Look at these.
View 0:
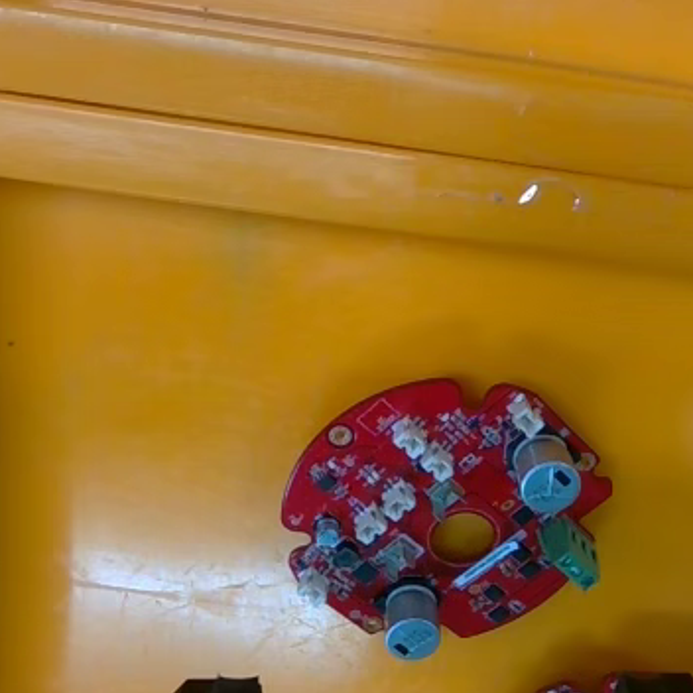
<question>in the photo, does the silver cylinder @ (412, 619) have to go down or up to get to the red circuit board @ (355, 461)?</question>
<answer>Up.</answer>
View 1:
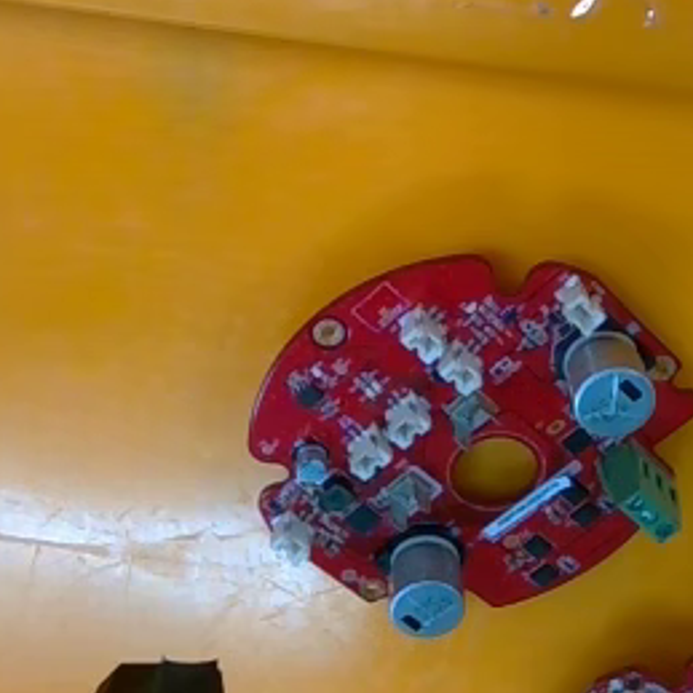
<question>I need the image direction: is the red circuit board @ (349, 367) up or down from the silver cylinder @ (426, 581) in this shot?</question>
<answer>Up.</answer>
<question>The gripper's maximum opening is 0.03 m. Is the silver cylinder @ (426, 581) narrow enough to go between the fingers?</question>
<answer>Yep.</answer>
